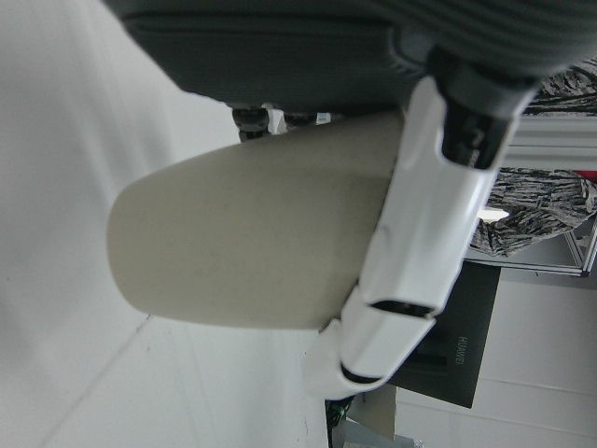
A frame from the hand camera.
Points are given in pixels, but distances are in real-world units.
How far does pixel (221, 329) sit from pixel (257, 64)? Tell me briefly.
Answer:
38.8 cm or so.
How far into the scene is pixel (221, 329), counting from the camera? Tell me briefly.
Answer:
44.2 cm or so.
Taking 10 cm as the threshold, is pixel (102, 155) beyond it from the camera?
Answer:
yep
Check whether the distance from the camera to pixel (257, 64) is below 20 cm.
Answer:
yep
